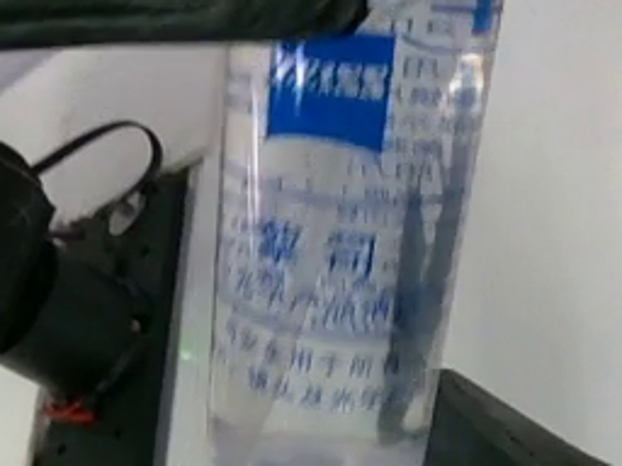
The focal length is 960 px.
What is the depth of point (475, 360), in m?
0.328
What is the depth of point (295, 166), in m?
0.106
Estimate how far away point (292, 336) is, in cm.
11.5
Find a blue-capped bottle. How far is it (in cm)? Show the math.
Position in the image: (353, 129)
Edges: (228, 71), (482, 114)
Span in the image = √((482 - 228)² + (114 - 71)²) = 258 px
Actual span ≈ 2.8 cm
Distance from the camera = focal length × actual span / span in the image = 960 × 2.8 / 258 = 10.4 cm
